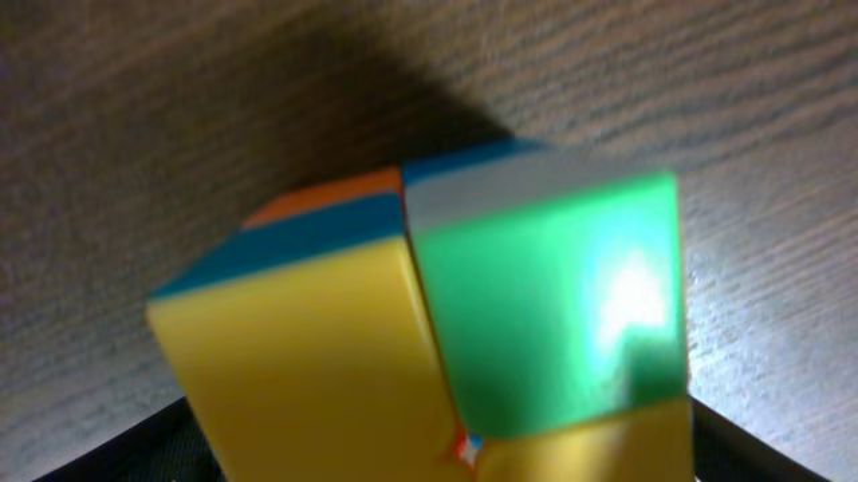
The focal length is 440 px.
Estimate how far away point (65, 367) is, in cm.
9.1
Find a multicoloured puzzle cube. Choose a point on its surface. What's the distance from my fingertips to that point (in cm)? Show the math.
Where the fingertips would meet: pixel (424, 398), depth: about 9.5 cm
Multicoloured puzzle cube: pixel (424, 330), depth: about 4.1 cm
Ahead = object depth - fingertip depth = 4.1 - 9.5 = -5.4 cm
Right of the fingertips: about 0.0 cm
Down from the fingertips: about -2.6 cm
Straight-line distance = sqrt(ahead^2 + right^2 + down^2) = sqrt((-5.4)^2 + 0.0^2 + (-2.6)^2) = 6.0 cm
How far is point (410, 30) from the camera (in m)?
0.078
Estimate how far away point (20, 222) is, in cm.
8.3
